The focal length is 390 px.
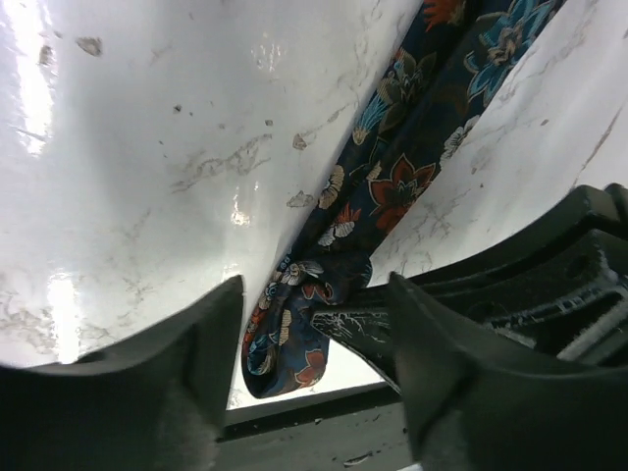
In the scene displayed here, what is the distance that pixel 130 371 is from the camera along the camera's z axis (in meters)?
0.063

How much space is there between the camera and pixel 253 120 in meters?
0.134

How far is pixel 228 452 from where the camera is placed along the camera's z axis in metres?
0.244

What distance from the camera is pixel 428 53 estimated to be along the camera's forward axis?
13.9cm

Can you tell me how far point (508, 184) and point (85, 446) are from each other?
0.687 feet

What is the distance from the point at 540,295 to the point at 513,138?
0.104m

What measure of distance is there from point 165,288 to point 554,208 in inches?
5.99

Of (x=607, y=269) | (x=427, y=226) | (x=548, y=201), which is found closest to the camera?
(x=607, y=269)

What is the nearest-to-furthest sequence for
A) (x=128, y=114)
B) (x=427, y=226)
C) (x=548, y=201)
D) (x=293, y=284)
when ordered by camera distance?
(x=128, y=114) → (x=293, y=284) → (x=427, y=226) → (x=548, y=201)

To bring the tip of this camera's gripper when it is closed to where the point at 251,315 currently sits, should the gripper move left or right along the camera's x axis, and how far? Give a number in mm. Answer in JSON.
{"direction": "left", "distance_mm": 31}

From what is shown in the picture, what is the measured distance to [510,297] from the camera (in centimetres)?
12.1

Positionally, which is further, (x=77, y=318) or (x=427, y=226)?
(x=427, y=226)

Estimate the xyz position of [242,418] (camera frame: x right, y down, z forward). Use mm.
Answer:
(-47, 112, 236)

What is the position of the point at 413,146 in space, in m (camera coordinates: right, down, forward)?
(0.036, -0.035, 0.147)

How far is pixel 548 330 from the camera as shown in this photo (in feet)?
0.382

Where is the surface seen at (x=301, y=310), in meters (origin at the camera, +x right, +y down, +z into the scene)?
(-0.008, 0.033, 0.173)

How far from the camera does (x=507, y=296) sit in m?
0.122

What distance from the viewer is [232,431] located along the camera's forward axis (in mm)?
238

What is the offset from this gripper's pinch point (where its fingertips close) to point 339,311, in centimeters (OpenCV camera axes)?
(1.0, 1.3, 1.6)

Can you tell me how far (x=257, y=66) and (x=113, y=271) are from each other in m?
0.093

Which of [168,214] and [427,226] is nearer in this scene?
[168,214]

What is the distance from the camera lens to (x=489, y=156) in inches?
7.34

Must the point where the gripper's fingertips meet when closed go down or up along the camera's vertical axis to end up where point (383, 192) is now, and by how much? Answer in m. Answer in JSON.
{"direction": "up", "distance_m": 0.036}

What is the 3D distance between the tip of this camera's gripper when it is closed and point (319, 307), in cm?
2.4

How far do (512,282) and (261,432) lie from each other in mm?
195

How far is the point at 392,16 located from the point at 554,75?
0.303 feet

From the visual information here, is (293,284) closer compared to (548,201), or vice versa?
(293,284)
